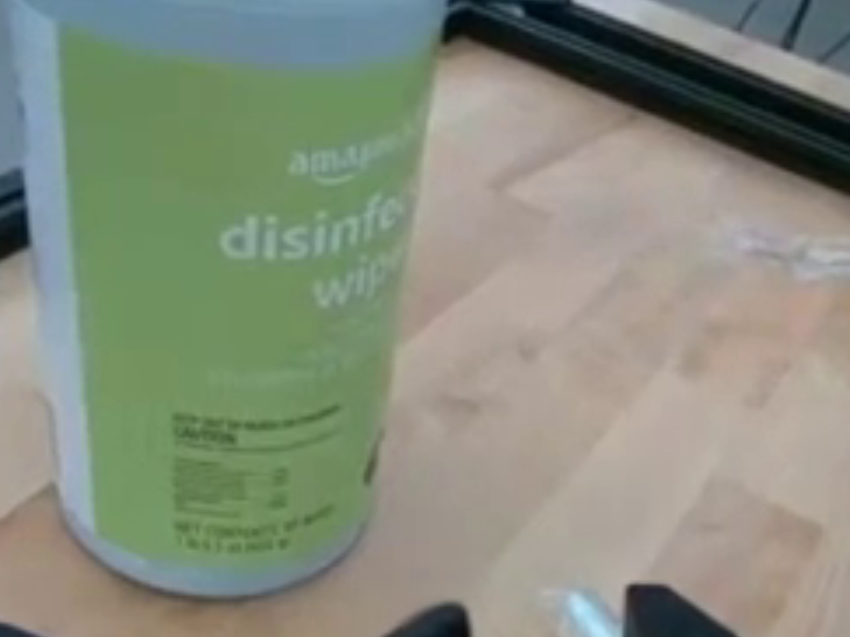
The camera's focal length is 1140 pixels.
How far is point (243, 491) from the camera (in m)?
0.339
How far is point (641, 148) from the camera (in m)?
0.686
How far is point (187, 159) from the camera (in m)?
0.263
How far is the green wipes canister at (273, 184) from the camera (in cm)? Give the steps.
Physical size ≈ 10.1 cm
Opposite edges: (29, 206), (419, 171)
Size in pixels = sqrt((419 - 29)^2 + (206 - 171)^2) = 392 px
Depth = focal length * physical size / size in pixels = 1140 * 10.1 / 392 = 29.4 cm
